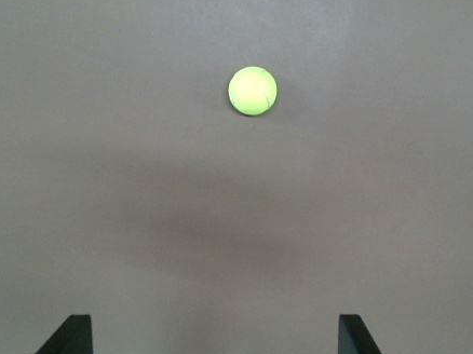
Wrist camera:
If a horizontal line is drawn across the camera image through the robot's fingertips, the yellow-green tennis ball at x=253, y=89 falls above it.
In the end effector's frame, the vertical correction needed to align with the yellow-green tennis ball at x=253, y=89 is 12.6 cm up.
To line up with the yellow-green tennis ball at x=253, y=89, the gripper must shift right.
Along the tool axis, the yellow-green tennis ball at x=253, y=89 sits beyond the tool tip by 40.4 cm.
